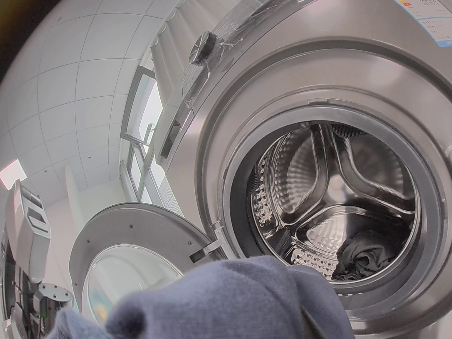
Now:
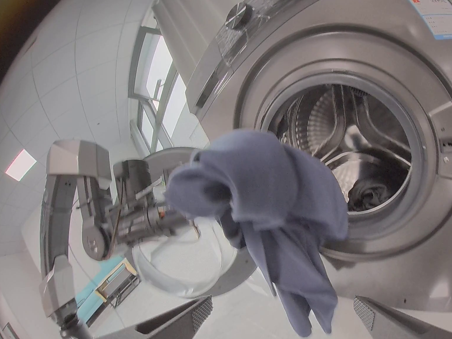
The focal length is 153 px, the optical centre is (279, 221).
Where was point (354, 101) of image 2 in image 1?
[335, 146]
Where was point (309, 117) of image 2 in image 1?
[289, 167]
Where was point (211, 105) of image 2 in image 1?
[174, 155]
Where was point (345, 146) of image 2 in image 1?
[328, 198]
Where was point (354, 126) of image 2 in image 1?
[338, 175]
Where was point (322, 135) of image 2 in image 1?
[304, 187]
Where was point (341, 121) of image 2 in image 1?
[323, 170]
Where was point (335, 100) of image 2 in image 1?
[314, 144]
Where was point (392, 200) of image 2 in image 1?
[395, 264]
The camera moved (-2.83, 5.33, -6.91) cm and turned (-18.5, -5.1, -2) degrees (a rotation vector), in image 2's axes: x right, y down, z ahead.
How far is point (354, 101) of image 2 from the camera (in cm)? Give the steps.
Match in image 1: (335, 146)
Lens distortion: too large to triangulate
Estimated depth ≈ 35.3 cm
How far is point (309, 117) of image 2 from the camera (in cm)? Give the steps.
Match in image 1: (289, 167)
Lens distortion: too large to triangulate
Estimated depth ≈ 47.2 cm
